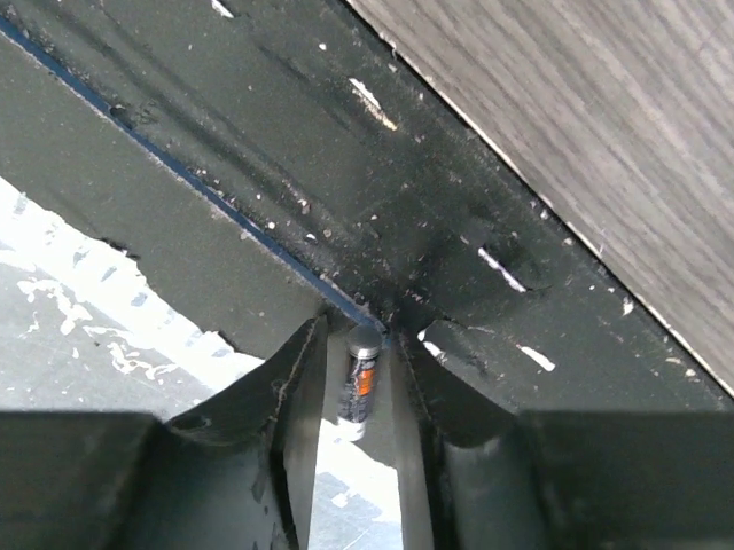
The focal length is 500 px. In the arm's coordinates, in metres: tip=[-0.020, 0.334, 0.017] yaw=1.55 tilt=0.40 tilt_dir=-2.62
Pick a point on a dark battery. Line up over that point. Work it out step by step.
Dark battery: at (365, 338)
Spot straight below the gripper: (357, 330)
Offset right in the picture: about 0.003 m
Offset up in the picture: about -0.002 m
Picture right, in the arm's axes = (cos(yaw), sin(yaw)) = (cos(1.55), sin(1.55)) = (0.021, 1.000)
Picture up, in the arm's axes = (-sin(yaw), cos(yaw)) = (-1.000, 0.021)
Move = offset right * picture right + offset up * picture up = 0.003 * (0.021, 1.000) + (-0.002) * (-1.000, 0.021) = (0.002, 0.003) m
New position = tip + move = (-0.020, 0.334) + (0.002, 0.003) = (-0.018, 0.337) m
Distance to move = sqrt(0.002^2 + 0.003^2) = 0.004 m
Lined up before the move (within 0.02 m)? 0.004 < 0.02, so yes
